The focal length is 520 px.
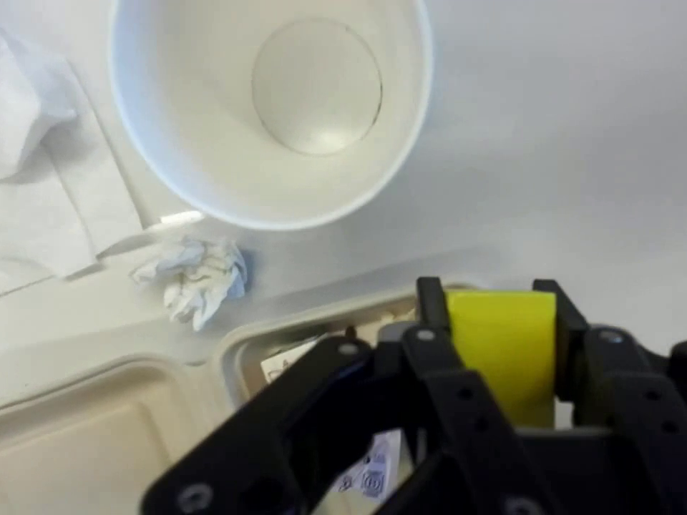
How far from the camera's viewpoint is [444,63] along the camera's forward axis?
24.7 centimetres

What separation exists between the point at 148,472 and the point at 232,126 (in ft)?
0.64

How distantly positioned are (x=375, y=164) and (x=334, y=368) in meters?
0.08

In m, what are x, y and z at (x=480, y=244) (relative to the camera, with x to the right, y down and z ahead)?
(0.071, -0.007, 0.268)

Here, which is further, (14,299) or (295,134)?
(14,299)

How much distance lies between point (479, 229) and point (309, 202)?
0.402 ft

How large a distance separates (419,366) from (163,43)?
0.421 ft

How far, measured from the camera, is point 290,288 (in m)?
0.28

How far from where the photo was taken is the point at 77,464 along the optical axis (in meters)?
0.30

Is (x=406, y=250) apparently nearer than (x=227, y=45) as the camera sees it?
No

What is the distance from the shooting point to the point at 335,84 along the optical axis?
245 mm

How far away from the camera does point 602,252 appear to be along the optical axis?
0.26m

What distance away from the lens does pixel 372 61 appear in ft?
0.80

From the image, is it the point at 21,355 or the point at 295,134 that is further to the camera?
the point at 21,355

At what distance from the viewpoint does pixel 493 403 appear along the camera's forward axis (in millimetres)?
92

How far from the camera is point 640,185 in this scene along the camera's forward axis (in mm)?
254

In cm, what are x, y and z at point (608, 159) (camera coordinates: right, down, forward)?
(13.2, -4.9, 25.2)

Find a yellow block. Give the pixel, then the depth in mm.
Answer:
(504, 350), 137 mm
